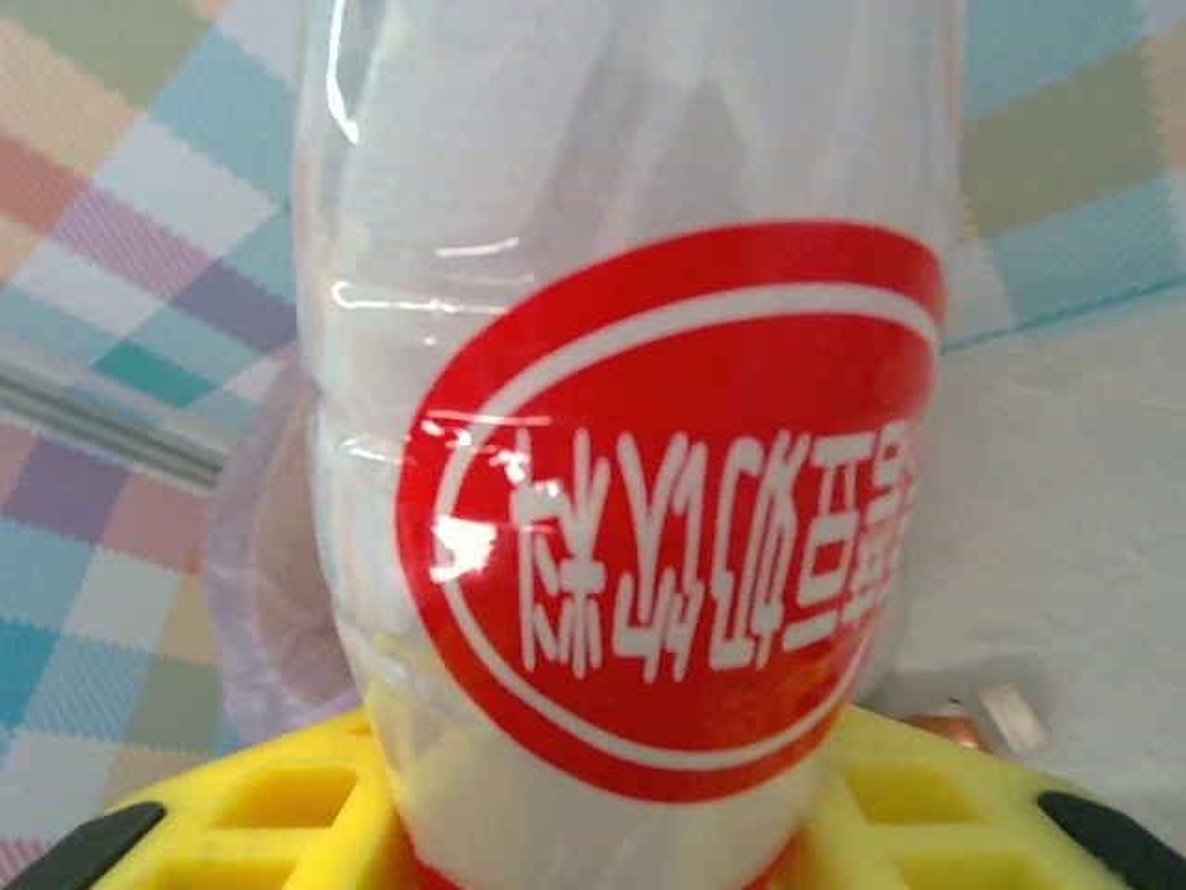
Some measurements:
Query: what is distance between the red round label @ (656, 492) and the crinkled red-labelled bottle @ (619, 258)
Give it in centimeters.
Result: Roughly 1.7 cm.
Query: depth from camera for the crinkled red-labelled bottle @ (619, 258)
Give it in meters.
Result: The crinkled red-labelled bottle @ (619, 258) sits about 0.051 m away.
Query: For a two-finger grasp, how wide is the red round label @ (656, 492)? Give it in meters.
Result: It measures about 0.043 m.
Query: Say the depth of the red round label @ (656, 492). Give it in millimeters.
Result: The depth is 52 mm.
